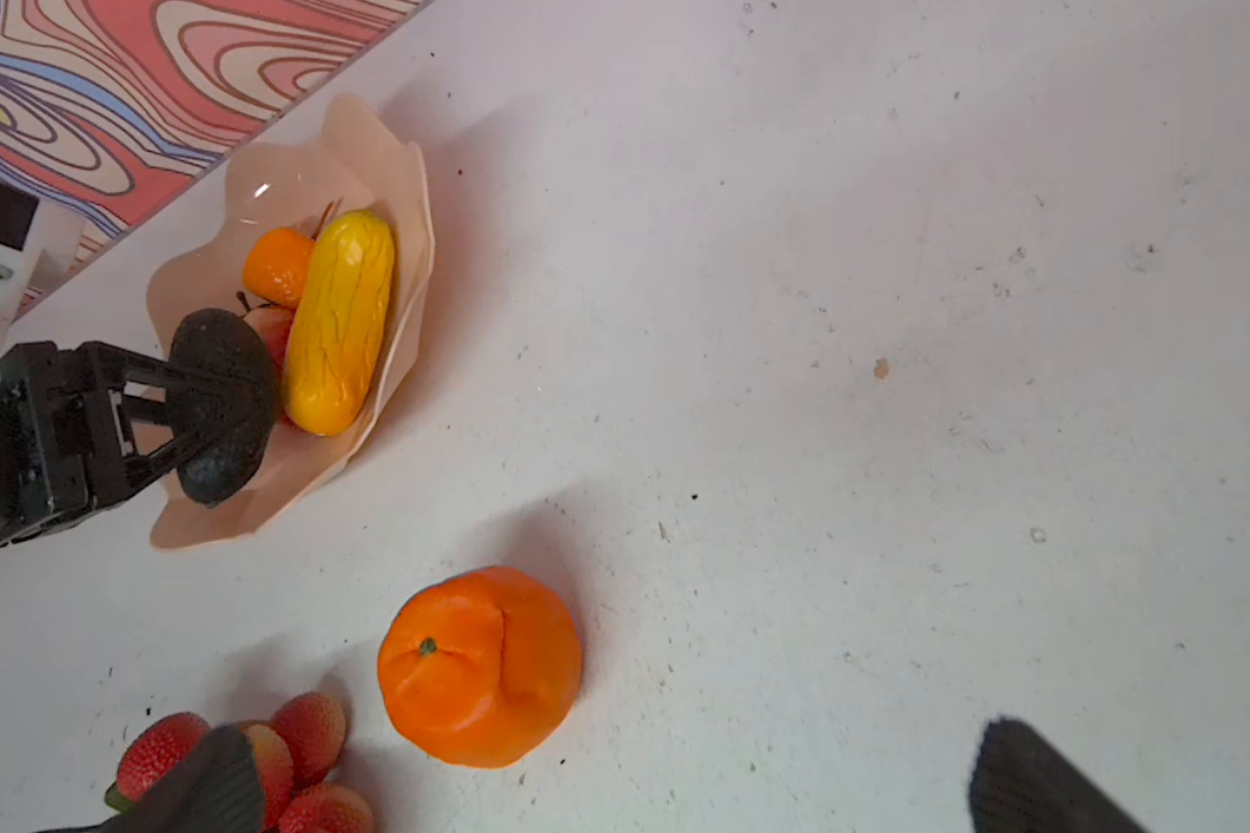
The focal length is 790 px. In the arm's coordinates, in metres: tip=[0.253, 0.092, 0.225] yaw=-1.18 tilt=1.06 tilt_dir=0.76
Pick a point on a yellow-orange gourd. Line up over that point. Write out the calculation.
Yellow-orange gourd: pixel (355, 256)
Spot straight below the gripper: (959, 756)
Gap right in the image ≈ -0.270 m
Gap up in the image ≈ 0.239 m
Image right, in the arm's axes = (cos(yaw), sin(yaw)) = (cos(-1.18), sin(-1.18)) = (0.381, -0.925)
Image up, in the arm's axes = (-sin(yaw), cos(yaw)) = (0.925, 0.381)
Move = gap right × image right + gap up × image up = -0.270 × (0.381, -0.925) + 0.239 × (0.925, 0.381) = (0.118, 0.341) m
Target = tip + move = (0.253, 0.092) + (0.118, 0.341) = (0.371, 0.433) m
Distance to move = √(0.118² + 0.341²) = 0.361 m
Lined up already (within 0.02 m)? 0.361 ≥ 0.02, so no
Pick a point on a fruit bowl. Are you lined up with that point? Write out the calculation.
Fruit bowl: pixel (355, 167)
Spot straight below the gripper: (959, 756)
Gap right in the image ≈ -0.286 m
Gap up in the image ≈ 0.305 m
Image right, in the arm's axes = (cos(yaw), sin(yaw)) = (cos(-1.18), sin(-1.18)) = (0.381, -0.925)
Image up, in the arm's axes = (-sin(yaw), cos(yaw)) = (0.925, 0.381)
Move = gap right × image right + gap up × image up = -0.286 × (0.381, -0.925) + 0.305 × (0.925, 0.381) = (0.173, 0.381) m
Target = tip + move = (0.253, 0.092) + (0.173, 0.381) = (0.426, 0.473) m
Distance to move = √(0.173² + 0.381²) = 0.418 m
Lined up (within 0.02 m)? 0.418 ≥ 0.02, so no
